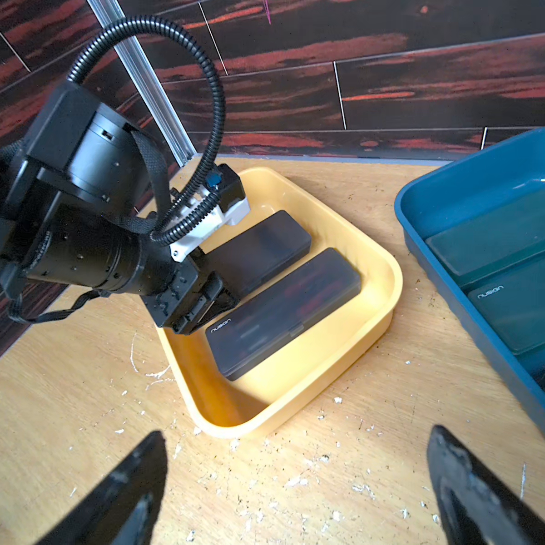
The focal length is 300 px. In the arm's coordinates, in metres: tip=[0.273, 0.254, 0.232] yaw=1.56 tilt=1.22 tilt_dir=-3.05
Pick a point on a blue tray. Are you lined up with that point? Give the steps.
Blue tray: pixel (461, 189)
Spot straight below the gripper: (369, 525)
Error right in the picture ≈ 0.175 m
Error up in the picture ≈ 0.318 m
Picture right, in the arm's axes = (cos(yaw), sin(yaw)) = (cos(1.56), sin(1.56)) = (0.011, 1.000)
Picture up, in the arm's axes = (-sin(yaw), cos(yaw)) = (-1.000, 0.011)
Move = error right × picture right + error up × picture up = 0.175 × (0.011, 1.000) + 0.318 × (-1.000, 0.011) = (-0.316, 0.178) m
Target = tip + move = (0.273, 0.254) + (-0.316, 0.178) = (-0.043, 0.432) m
Length of the move = √((-0.316)² + 0.178²) = 0.363 m
Lined up (within 0.02 m)? 0.363 ≥ 0.02, so no
